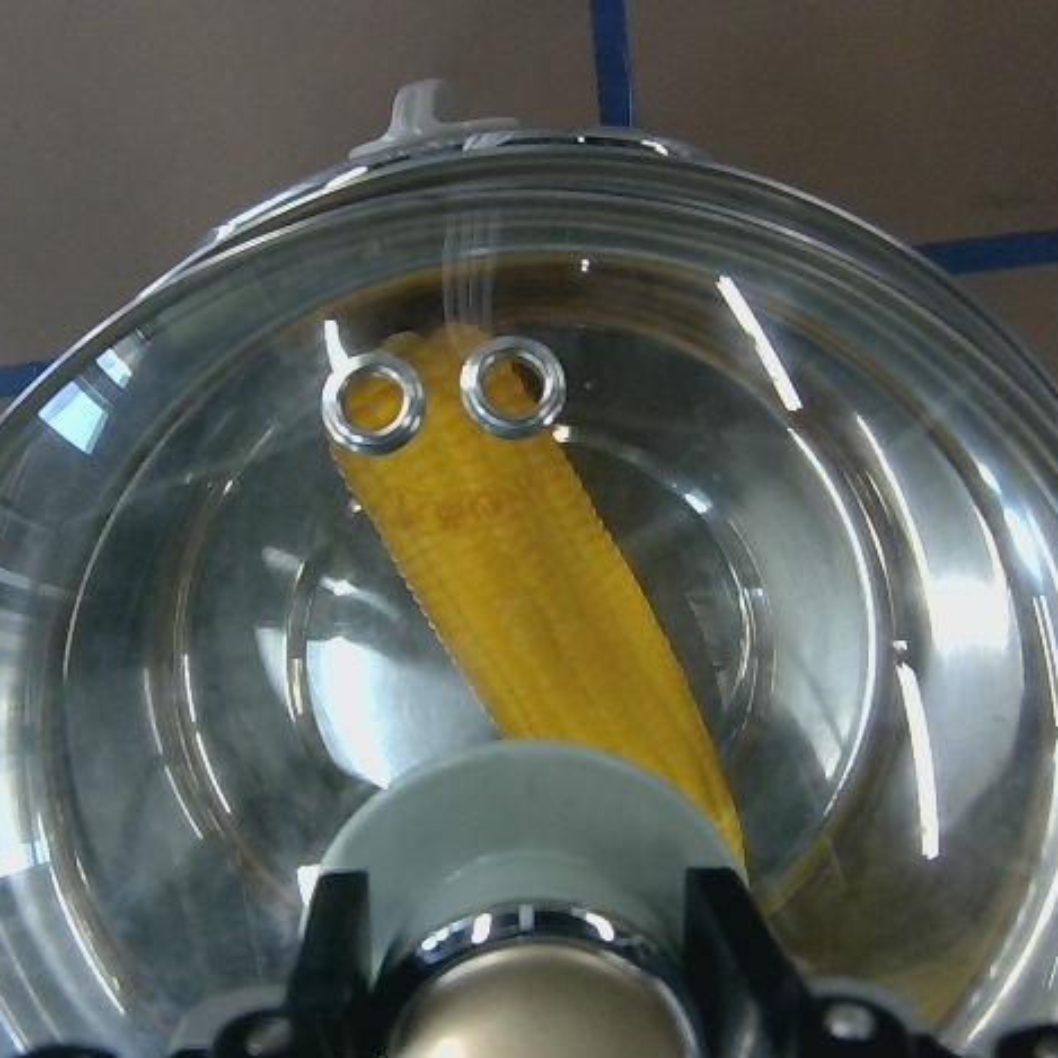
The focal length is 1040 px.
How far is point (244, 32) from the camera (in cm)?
30.7
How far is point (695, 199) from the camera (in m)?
0.182
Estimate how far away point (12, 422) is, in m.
0.186
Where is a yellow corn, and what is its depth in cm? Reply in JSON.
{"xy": [495, 535], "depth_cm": 23.1}
